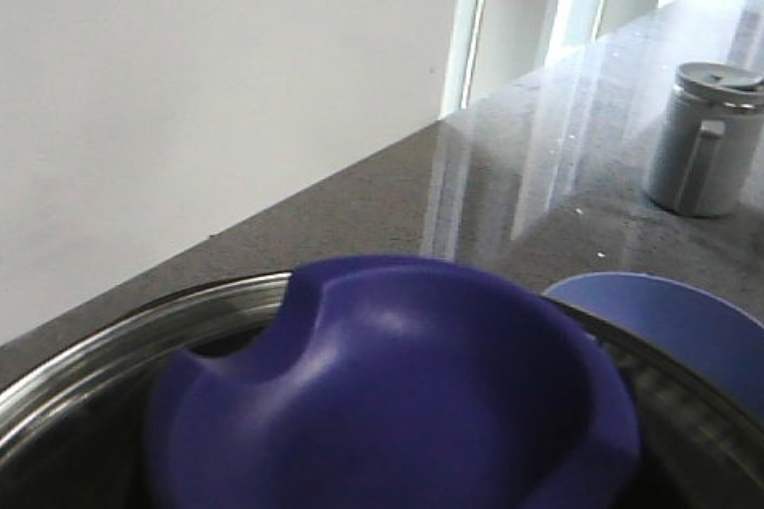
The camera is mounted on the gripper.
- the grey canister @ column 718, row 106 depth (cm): 69.2
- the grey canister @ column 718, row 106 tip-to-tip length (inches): 5.8
